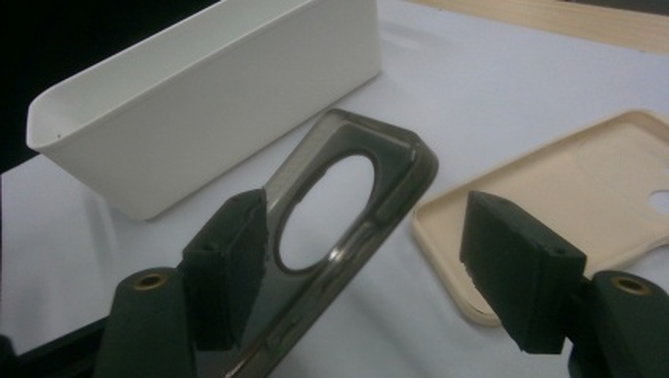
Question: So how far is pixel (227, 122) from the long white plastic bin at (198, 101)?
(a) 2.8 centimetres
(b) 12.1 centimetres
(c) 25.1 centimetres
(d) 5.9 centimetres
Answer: a

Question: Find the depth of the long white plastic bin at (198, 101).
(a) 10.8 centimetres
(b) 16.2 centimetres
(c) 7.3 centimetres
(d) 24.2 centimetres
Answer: d

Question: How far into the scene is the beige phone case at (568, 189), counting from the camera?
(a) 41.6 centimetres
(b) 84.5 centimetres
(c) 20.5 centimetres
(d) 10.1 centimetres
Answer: c

